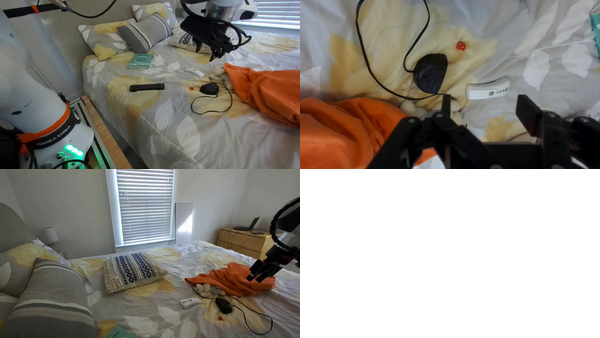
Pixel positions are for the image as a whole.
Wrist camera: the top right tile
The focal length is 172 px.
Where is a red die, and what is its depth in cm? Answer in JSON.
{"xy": [461, 46], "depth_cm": 40.0}
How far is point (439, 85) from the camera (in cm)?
40.8
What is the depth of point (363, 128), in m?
0.35
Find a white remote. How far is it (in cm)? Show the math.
Location: (487, 90)
Opposite edges: (465, 94), (509, 85)
Size in pixels = √((509 - 465)² + (94 - 85)²) = 45 px
Physical size ≈ 13.2 cm
Depth = focal length × physical size / size in pixels = 172 × 13.2 / 45 = 50.5 cm
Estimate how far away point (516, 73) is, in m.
0.51
